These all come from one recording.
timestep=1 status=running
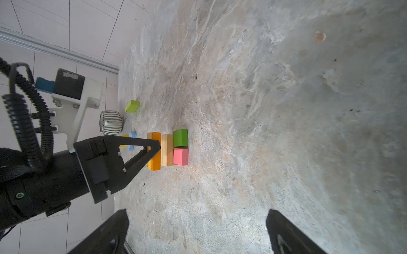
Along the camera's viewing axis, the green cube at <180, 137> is 27.2 centimeters out.
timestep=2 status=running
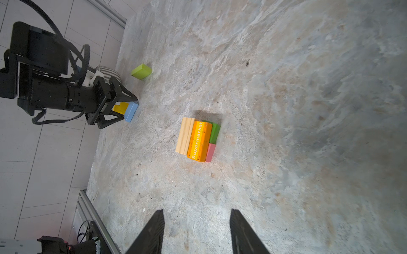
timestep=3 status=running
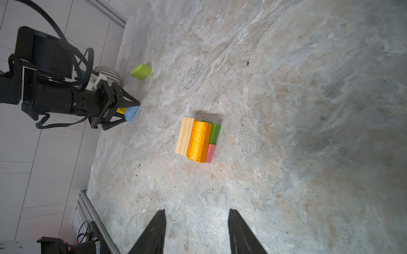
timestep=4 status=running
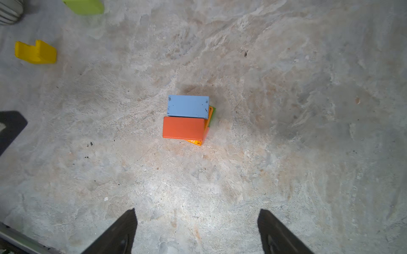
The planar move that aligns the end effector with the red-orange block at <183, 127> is 1.6 centimeters left and 0.5 centimeters up.
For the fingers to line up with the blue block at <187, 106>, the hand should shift 1.0 centimeters left.
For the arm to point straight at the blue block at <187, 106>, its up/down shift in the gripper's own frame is 3.1 centimeters up.
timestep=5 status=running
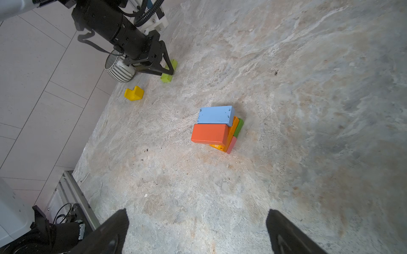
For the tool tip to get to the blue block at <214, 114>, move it 3.4 centimeters right, 1.1 centimeters up and 16.9 centimeters forward.
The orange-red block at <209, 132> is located 15.3 centimeters from the end effector's fingertips.
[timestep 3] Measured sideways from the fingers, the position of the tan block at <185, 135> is 1.6 centimeters left.
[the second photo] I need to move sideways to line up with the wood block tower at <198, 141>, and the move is 0.6 centimeters right.
